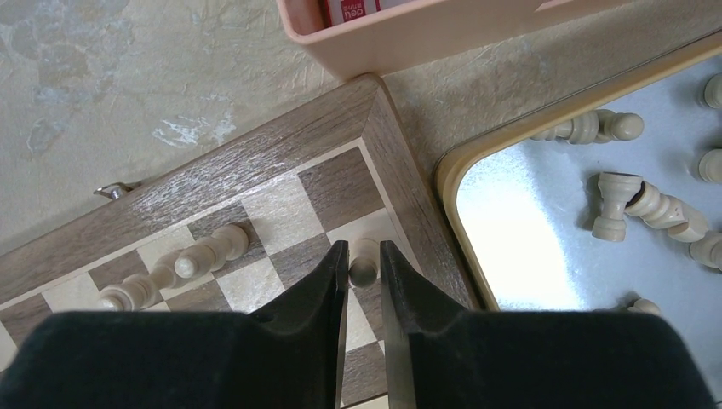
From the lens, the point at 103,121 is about 196 mm away.
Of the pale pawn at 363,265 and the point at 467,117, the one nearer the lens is the pale pawn at 363,265.
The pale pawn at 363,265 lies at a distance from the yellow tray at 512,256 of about 96 mm.
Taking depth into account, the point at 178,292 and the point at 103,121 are 101 mm apart.
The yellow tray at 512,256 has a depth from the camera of 190 mm.
